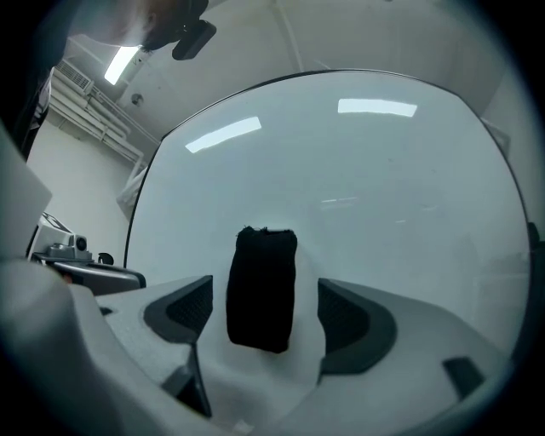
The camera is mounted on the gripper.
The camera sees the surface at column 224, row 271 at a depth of 15 cm.
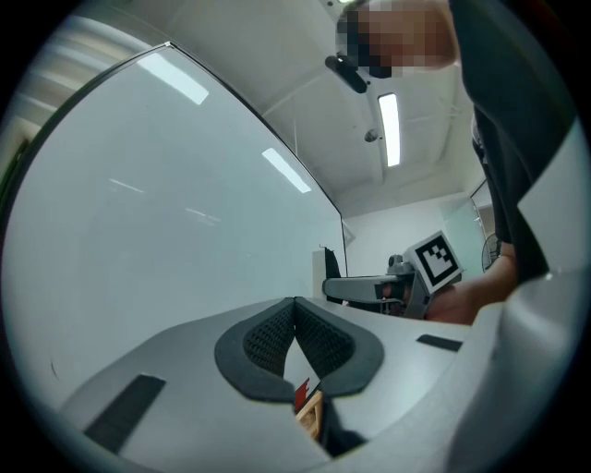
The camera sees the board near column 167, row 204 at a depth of 14 cm.
